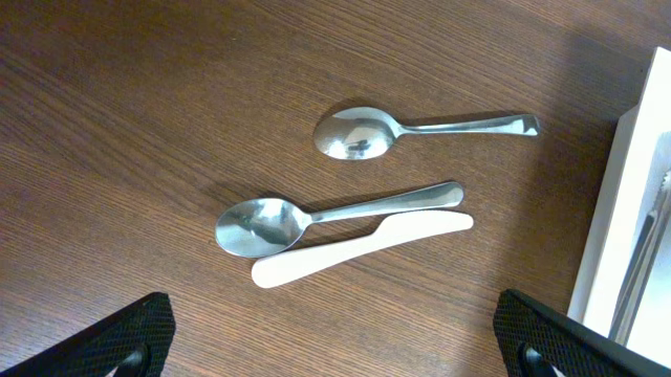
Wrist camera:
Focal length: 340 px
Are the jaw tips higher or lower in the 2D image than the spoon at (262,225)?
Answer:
In the 2D image, the jaw tips appear lower than the spoon at (262,225).
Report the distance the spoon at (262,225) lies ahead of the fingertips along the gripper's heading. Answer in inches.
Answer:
Approximately 5.3 inches.
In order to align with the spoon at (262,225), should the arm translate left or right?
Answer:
From what I can see, left.
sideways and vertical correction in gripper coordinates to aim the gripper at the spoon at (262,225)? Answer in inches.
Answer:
Shift 2.1 inches left and 2.2 inches down.
